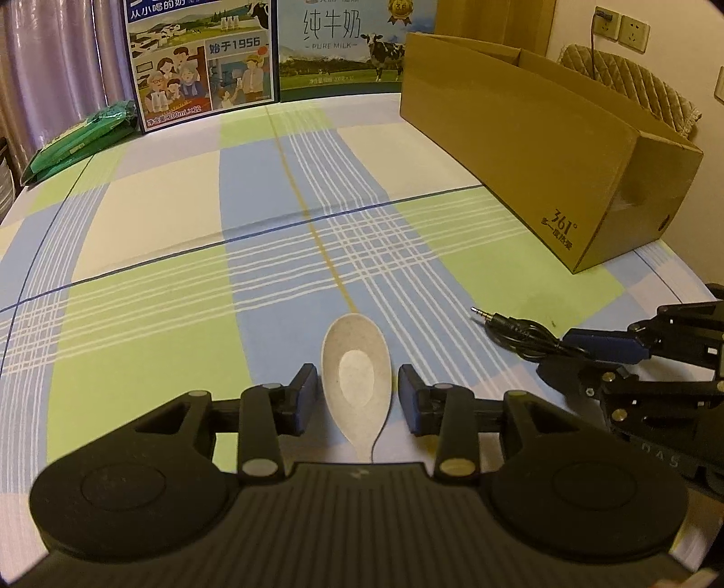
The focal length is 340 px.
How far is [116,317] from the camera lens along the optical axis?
19.1 cm

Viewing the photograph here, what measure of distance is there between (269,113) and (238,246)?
30.0 cm

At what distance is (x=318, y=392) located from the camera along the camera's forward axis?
16.5 centimetres

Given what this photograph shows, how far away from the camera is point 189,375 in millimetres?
169

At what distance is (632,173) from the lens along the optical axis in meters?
0.17

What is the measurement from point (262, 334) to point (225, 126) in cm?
35.7

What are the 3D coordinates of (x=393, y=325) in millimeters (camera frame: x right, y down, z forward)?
(20, 21, 199)

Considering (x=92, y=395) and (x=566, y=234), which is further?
(x=566, y=234)

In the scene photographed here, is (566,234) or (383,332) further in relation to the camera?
(566,234)

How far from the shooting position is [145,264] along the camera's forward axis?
22.6 centimetres

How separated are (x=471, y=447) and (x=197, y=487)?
5.8 centimetres

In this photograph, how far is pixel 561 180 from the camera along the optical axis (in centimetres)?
22.2

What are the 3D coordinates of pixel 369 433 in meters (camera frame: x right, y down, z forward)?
(0.004, 0.067, 0.150)

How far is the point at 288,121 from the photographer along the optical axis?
0.41 meters

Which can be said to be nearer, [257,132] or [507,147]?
[507,147]

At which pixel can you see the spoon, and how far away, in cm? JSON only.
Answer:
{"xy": [355, 385], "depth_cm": 16.0}

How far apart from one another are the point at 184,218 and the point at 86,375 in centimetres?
15.9

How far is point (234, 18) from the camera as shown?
0.34 m
